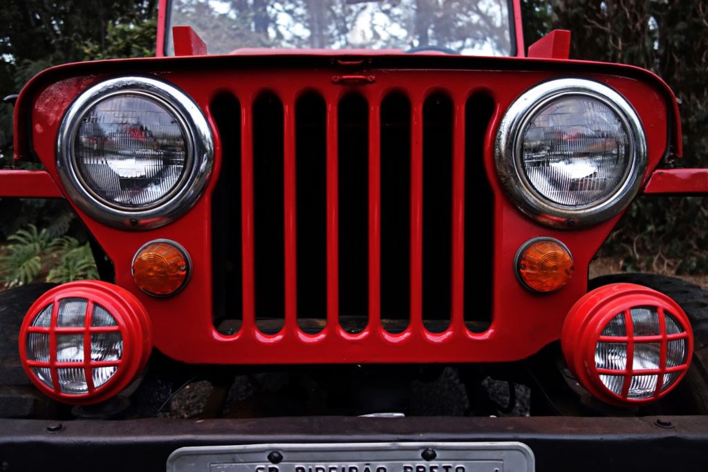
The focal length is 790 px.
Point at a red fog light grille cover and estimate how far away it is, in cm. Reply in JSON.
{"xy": [85, 341], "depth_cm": 94.9}
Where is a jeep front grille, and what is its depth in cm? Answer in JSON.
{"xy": [352, 210], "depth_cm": 123.0}
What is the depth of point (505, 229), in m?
1.066
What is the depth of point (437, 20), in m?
1.612
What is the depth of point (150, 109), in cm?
102.0
